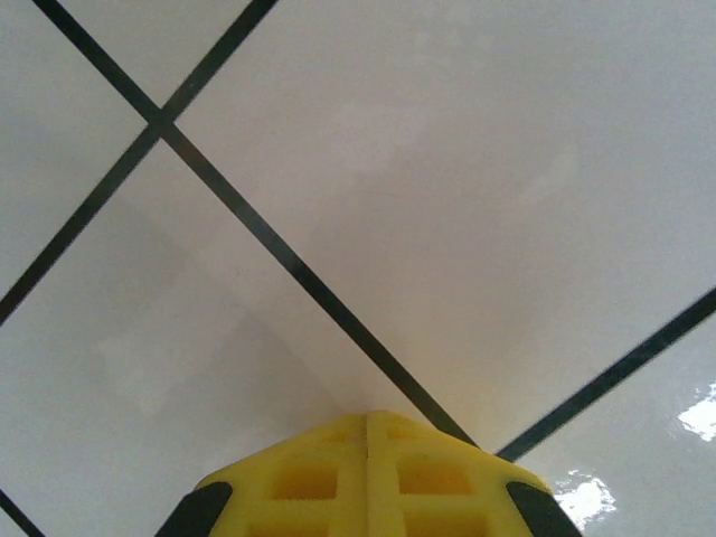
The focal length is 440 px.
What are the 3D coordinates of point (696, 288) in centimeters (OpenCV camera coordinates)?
(6.4, 0.3, 8.2)

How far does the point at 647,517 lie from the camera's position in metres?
0.090

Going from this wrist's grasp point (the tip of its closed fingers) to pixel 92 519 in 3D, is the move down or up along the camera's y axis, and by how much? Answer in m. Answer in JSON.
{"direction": "down", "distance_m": 0.027}

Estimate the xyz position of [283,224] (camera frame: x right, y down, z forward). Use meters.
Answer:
(-0.015, -0.010, 0.091)

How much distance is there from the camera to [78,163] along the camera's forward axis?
95mm

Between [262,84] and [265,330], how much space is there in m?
0.050

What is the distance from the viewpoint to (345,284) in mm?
91

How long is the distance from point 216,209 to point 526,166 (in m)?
0.063

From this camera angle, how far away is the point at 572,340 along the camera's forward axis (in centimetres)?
8.7

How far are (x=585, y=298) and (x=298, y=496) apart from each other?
0.210 feet

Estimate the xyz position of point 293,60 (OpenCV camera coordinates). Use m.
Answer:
(-0.012, -0.041, 0.086)

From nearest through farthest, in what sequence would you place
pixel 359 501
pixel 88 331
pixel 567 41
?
pixel 359 501, pixel 567 41, pixel 88 331

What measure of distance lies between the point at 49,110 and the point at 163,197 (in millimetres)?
31

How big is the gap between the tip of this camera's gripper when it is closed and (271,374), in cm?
2.5

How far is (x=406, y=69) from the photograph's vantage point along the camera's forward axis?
0.273ft

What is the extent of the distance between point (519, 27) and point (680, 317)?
0.062m

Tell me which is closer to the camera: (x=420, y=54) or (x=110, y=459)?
(x=420, y=54)

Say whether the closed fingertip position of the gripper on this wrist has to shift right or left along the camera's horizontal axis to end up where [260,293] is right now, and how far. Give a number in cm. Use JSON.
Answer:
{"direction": "left", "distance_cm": 2.3}

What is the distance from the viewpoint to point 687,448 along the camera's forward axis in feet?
0.284

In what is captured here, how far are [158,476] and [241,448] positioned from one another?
23 mm

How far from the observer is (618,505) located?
0.090m

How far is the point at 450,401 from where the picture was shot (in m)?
0.092

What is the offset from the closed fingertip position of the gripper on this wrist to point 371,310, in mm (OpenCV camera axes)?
(1, -27, -2)

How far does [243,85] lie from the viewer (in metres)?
0.088

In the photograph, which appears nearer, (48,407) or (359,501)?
(359,501)

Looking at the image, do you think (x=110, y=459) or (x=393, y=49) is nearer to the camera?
(x=393, y=49)

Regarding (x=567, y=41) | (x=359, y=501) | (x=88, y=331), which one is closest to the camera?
(x=359, y=501)
